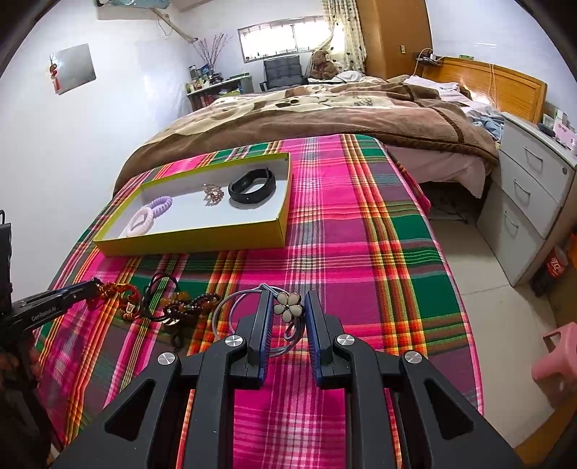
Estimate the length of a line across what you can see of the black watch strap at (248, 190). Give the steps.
Real size ≈ 6.1 cm
Edge pixels: (233, 199), (274, 175)
Size in pixels = √((274 - 233)² + (199 - 175)²) = 48 px
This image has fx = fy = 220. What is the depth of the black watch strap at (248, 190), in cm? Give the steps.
Distance = focal length × real size / size in pixels = 220 × 6.1 / 48 = 28.0 cm
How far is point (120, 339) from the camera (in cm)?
15.4
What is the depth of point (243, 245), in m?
0.21
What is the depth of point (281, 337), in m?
0.14
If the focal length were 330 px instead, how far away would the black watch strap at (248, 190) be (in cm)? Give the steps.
Distance = focal length × real size / size in pixels = 330 × 6.1 / 48 = 41.9 cm
